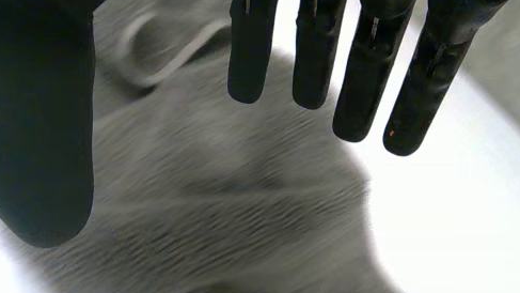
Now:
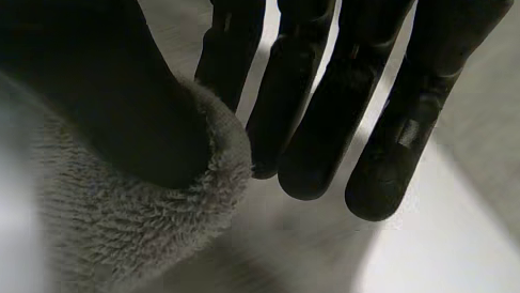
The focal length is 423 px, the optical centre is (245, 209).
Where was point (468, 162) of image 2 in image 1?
out of view
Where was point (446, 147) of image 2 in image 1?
[506, 104]
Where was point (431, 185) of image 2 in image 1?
[492, 145]
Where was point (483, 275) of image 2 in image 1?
out of view
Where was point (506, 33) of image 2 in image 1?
out of view
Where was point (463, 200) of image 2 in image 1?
out of view
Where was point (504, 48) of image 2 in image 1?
out of view
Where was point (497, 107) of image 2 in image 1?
out of view
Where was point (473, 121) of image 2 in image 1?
out of view
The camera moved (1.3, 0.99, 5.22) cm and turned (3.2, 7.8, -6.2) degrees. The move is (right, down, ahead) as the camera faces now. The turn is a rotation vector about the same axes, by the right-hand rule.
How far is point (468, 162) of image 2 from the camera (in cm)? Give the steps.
Same point in image 1: out of view, so can't triangulate
Depth by eye ≈ 59.3 cm
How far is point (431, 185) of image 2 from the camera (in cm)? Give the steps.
Same point in image 1: (492, 145)
Lens distortion: small
Without the rotation = (492, 145) rotated by (-3.2, -7.8, 6.2) degrees = (423, 194)
Disparity in y = 194 − 185 = 9 px, too small to triangulate
Depth by eye ≈ 54.0 cm
